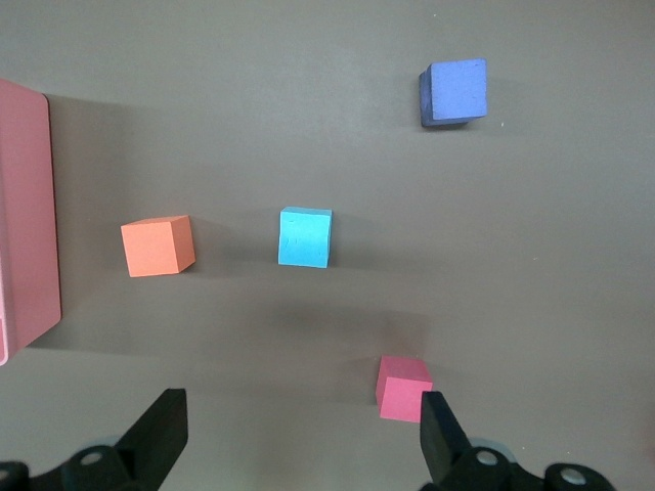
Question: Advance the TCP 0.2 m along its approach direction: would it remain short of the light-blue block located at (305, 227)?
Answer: yes

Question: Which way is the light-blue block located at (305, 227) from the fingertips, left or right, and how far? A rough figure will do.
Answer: 2 cm left

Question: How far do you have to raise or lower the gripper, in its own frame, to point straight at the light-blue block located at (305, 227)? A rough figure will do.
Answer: 6 cm up

